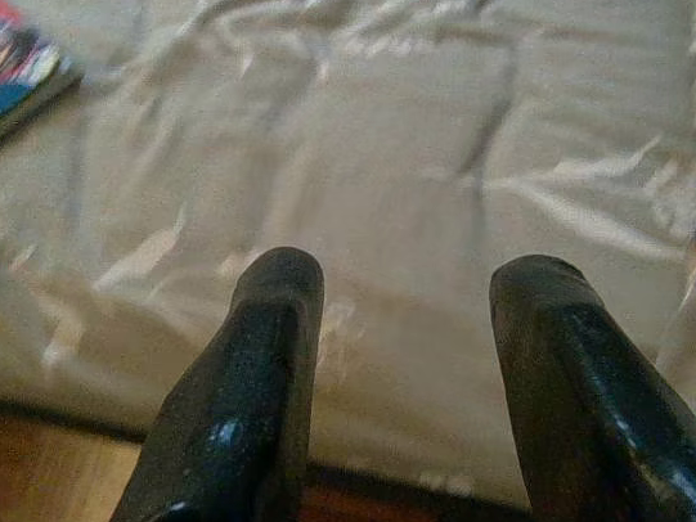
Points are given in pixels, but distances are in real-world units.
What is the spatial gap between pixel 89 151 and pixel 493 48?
0.928 feet

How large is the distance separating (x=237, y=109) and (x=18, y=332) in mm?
202

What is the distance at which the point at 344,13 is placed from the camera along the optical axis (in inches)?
14.55

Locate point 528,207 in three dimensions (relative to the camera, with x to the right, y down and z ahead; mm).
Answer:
(105, -31, 296)

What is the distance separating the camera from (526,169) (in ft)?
0.999

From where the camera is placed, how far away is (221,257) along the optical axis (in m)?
0.318

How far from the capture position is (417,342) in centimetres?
28.8

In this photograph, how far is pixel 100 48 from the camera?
15.20 inches

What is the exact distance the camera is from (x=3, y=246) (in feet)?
1.131

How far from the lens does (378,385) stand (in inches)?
11.49

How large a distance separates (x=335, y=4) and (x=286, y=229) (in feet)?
0.589

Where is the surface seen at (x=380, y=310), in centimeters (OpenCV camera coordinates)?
(1.9, 2.8, 29.4)

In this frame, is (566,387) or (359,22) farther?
(359,22)

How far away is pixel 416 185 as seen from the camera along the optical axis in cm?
31.5

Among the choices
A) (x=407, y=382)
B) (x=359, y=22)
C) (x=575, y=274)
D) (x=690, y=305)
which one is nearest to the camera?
(x=575, y=274)

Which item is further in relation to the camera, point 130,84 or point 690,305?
point 130,84

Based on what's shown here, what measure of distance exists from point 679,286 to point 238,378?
0.829 feet

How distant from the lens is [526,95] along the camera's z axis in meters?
0.322

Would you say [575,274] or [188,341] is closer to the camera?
[575,274]

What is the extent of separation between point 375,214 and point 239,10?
19.6 centimetres

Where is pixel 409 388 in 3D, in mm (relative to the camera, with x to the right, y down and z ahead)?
(35, 71, 289)

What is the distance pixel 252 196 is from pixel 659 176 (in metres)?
0.237

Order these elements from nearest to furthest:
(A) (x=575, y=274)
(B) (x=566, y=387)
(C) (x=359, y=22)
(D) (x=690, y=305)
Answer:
(B) (x=566, y=387) → (A) (x=575, y=274) → (D) (x=690, y=305) → (C) (x=359, y=22)
